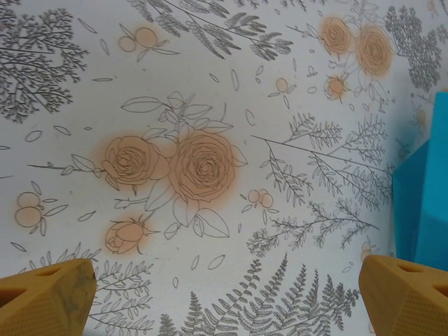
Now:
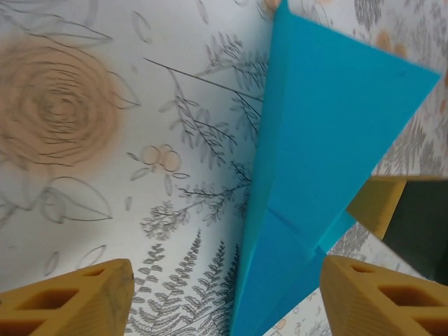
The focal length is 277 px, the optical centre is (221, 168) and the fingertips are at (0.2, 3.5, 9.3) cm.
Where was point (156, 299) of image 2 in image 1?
[255, 302]
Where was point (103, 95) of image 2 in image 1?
[228, 159]
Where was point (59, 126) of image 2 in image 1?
[204, 178]
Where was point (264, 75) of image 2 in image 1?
[332, 138]
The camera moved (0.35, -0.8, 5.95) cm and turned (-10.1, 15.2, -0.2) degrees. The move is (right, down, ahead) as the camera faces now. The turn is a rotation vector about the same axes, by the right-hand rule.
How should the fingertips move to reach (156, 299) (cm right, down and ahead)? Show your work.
In image 1: (255, 302)
Lens distortion: small
With the camera's turn undone = (255, 302) rotated by (10.1, -15.2, 0.2) degrees = (181, 246)
Shift in y = 246 - 299 = -53 px
Pixels from centre = 246 - 168 = 78 px
Depth = (focal length * move down - pixels from centre * move ahead) / shift = (277 * (-0.8) - 78 * 5.95) / (-53) = (-221.6 - 464.1) / (-53) = -685.7 / (-53) = 12.9 cm
Right of the camera = (x - centre x) * depth / focal length = (156 - 221) * 12.9 / 277 = -3.0 cm
Down from the camera = (y - centre y) * depth / focal length = (299 - 168) * 12.9 / 277 = 6.1 cm
Offset = (right, down, depth) - fingertips = (-3.0, 6.1, 12.9) - (0.2, 3.5, 9.3) = (-3.2, 2.6, 3.6) cm
Between the fingers? no
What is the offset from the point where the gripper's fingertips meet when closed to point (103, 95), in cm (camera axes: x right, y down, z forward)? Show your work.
In image 1: (228, 159)
Lens distortion: small
With the camera's turn undone = (228, 159) rotated by (10.1, -15.2, 0.2) degrees = (152, 108)
Shift in x = 152 - 103 = 49 px
Pixels from centre = 152 - 221 = -69 px
Depth = (focal length * move right - pixels from centre * move ahead) / shift = (277 * 0.35 - (-69) * 5.95) / 49 = (96.95 - (-410.55)) / 49 = 507.5 / 49 = 10.4 cm
Right of the camera = (x - centre x) * depth / focal length = (103 - 221) * 10.4 / 277 = -4.4 cm
Down from the camera = (y - centre y) * depth / focal length = (95 - 168) * 10.4 / 277 = -2.7 cm
Offset = (right, down, depth) - fingertips = (-4.4, -2.7, 10.4) - (0.2, 3.5, 9.3) = (-4.6, -6.2, 1.1) cm
Between the fingers? no
